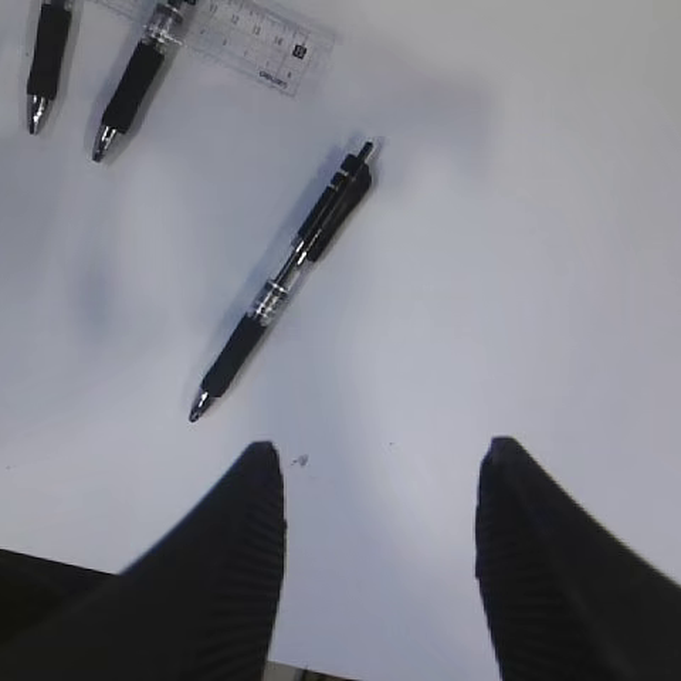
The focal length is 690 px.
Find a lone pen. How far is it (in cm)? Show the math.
Position in the image: (285, 280)
Endpoints: (191, 421), (375, 144)
Size in the image = √((375 − 191)² + (421 − 144)²) = 333 px
Actual size ≈ 14.8 cm
Depth = focal length × actual size / size in the image = 690 × 14.8 / 333 = 30.7 cm
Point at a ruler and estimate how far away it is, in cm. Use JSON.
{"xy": [233, 27], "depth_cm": 30.0}
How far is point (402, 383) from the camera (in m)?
0.321
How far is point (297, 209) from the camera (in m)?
0.313
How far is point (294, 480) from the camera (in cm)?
32.5
